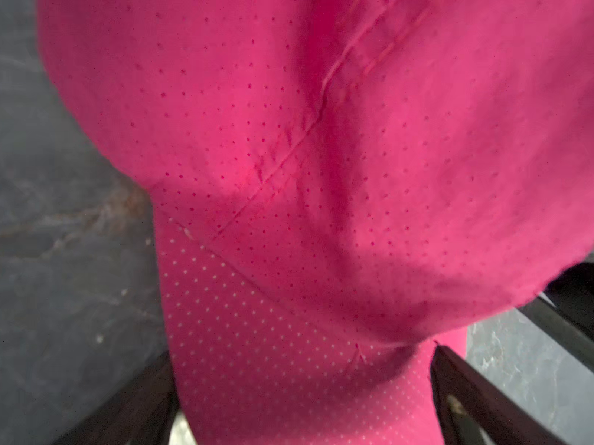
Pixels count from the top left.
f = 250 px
Prompt: Looking at this photo, what's the depth of pixel column 403, row 70? Use metres. Return JSON.
Response: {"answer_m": 0.060}

Prompt: Looking at this photo, what's the depth of pixel column 468, row 416? Use metres. Return JSON.
Response: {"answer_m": 0.079}

Prompt: Looking at this photo, what's the depth of pixel column 221, row 22? Use metres. Return JSON.
Response: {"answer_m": 0.067}

Prompt: Looking at this photo, what's the depth of pixel column 41, row 377? Use metres. Return JSON.
Response: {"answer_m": 0.080}

Prompt: Looking at this photo, what's the depth of pixel column 377, row 424? Use metres. Return JSON.
Response: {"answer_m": 0.104}

Prompt: Looking at this photo, what's the depth of pixel column 86, row 180? Use metres. Return JSON.
Response: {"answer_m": 0.088}

Prompt: For this image, is pixel column 294, row 96 less than 0.11 m away from the camera? Return JSON.
Response: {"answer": true}

Prompt: how far is it pixel column 403, row 70 to pixel column 468, row 416
Use metres. Return JSON.
Response: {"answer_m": 0.099}

